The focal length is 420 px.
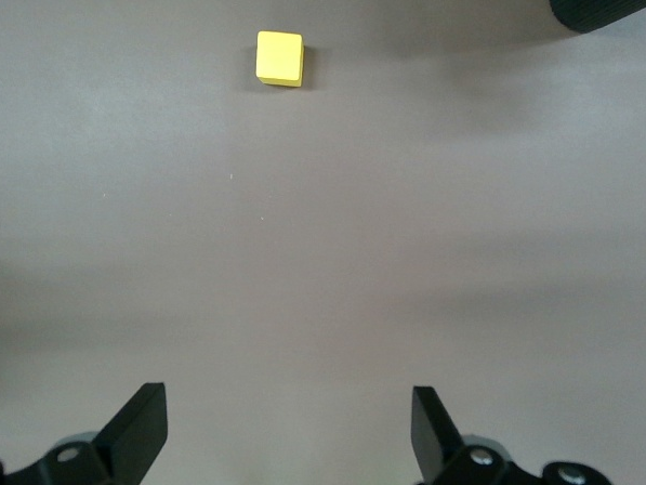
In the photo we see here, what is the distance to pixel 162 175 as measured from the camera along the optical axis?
547 millimetres

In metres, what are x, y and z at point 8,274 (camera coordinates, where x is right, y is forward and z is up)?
(-0.441, 0.579, -0.045)

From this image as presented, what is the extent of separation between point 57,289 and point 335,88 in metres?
0.471

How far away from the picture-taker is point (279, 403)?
2.020 ft

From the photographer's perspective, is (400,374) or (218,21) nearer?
(218,21)

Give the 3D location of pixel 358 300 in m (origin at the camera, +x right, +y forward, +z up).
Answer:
(0.049, 0.580, -0.080)

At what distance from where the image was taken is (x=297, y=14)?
0.504 metres

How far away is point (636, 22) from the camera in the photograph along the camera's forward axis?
0.500m

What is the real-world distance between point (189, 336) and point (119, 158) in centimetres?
26.0

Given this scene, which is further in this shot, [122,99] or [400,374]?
[400,374]

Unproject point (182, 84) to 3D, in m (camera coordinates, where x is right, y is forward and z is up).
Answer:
(-0.176, 0.522, 0.197)

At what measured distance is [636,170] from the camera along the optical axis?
53.6 centimetres

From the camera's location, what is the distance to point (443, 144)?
53.3 centimetres

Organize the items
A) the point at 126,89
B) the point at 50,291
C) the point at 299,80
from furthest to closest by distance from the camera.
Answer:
1. the point at 50,291
2. the point at 126,89
3. the point at 299,80

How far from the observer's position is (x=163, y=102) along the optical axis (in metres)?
0.527

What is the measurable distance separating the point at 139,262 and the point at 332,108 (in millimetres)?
332

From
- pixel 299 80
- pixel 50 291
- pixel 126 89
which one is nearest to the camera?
pixel 299 80

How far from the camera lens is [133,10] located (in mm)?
504

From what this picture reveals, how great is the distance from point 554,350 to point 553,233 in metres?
0.170

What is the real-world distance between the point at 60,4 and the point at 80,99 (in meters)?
0.109

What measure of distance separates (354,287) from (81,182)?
15.36 inches

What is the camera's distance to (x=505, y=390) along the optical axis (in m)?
0.606
